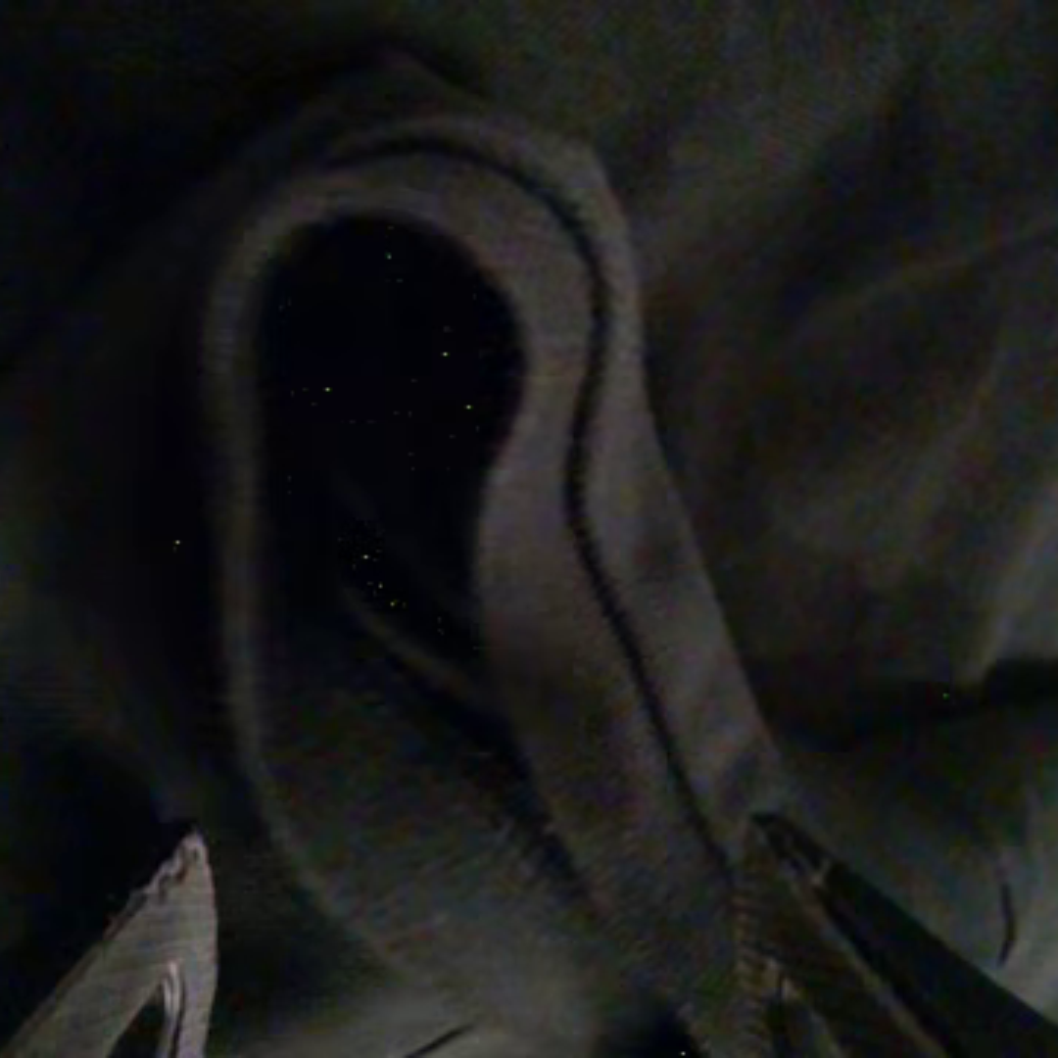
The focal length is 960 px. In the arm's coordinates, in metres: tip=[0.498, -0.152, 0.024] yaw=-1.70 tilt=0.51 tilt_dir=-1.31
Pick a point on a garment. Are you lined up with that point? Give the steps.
Garment: at (991, 474)
Spot straight below the gripper: (434, 820)
Offset right in the picture: about 0.115 m
Offset up in the picture: about 0.024 m
Picture right, in the arm's axes = (cos(yaw), sin(yaw)) = (cos(-1.70), sin(-1.70)) = (-0.129, -0.992)
Picture up, in the arm's axes = (-sin(yaw), cos(yaw)) = (0.992, -0.129)
Move = offset right * picture right + offset up * picture up = 0.115 * (-0.129, -0.992) + 0.024 * (0.992, -0.129) = (0.009, -0.117) m
New position = tip + move = (0.498, -0.152) + (0.009, -0.117) = (0.507, -0.269) m
Distance to move = sqrt(0.009^2 + (-0.117)^2) = 0.117 m
Lined up (within 0.02 m)? 0.117 >= 0.02, so no
